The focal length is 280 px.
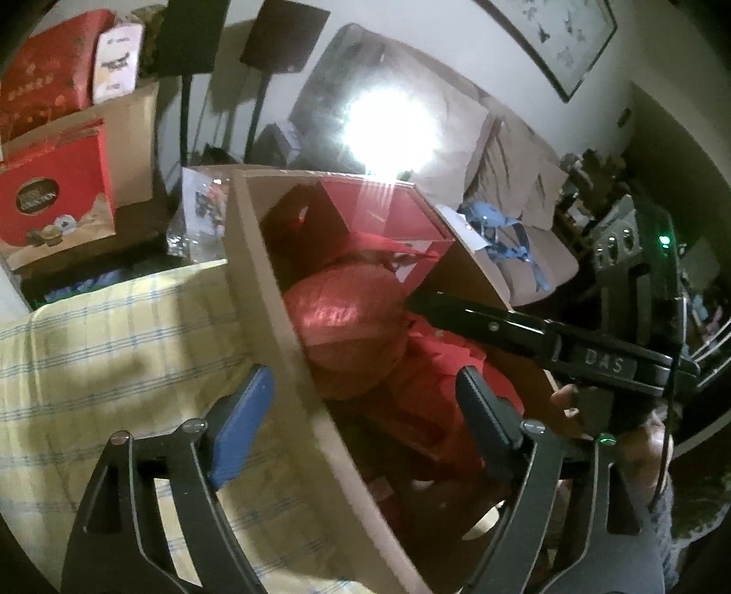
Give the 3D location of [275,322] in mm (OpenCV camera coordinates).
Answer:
(-51, 14, 156)

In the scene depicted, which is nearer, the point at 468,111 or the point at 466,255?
the point at 466,255

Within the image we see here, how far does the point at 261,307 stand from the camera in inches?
6.69

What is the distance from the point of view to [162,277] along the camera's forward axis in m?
0.244

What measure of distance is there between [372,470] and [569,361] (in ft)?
0.622

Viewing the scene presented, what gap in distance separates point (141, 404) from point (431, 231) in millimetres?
316

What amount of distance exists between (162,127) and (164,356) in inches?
30.50

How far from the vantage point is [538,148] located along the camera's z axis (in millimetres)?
1126

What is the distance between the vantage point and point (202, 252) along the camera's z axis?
415 millimetres

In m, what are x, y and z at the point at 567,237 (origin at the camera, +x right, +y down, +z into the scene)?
(1.444, -0.437, 1.622)

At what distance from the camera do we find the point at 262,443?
20.5 cm

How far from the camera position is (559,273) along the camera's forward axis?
4.188 ft

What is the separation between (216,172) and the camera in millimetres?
527

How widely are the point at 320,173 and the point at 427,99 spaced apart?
2.179 ft

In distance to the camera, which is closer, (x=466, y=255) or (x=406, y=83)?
(x=466, y=255)

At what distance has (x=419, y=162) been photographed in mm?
805

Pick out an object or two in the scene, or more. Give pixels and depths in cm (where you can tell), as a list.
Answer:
- bright lamp (389,128): 68.9 cm
- yellow checked cloth (114,347)

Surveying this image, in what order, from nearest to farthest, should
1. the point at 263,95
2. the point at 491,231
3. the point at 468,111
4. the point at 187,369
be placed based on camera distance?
the point at 187,369, the point at 263,95, the point at 468,111, the point at 491,231
